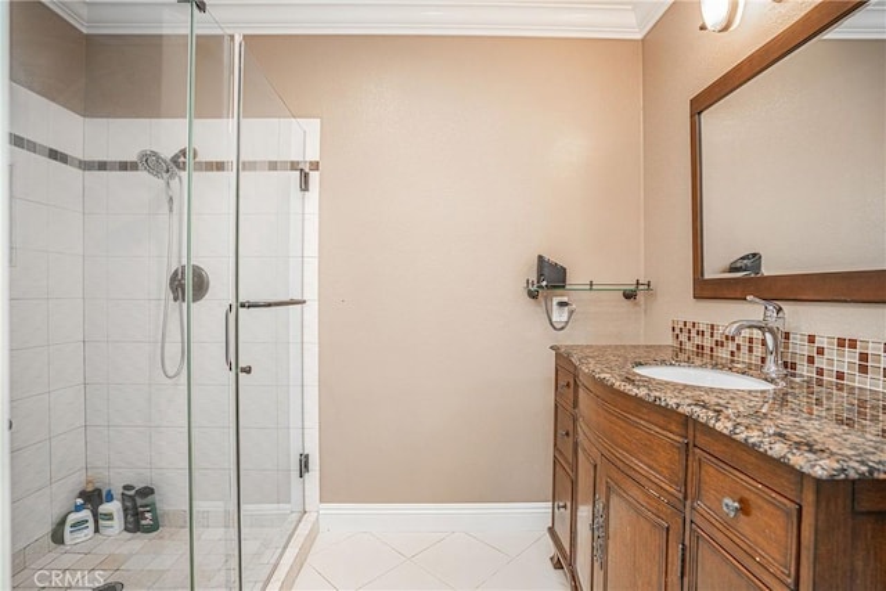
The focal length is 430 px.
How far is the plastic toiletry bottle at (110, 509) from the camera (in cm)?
147.9
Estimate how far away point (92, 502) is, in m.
1.474
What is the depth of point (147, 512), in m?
1.505
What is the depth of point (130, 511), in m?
1.515
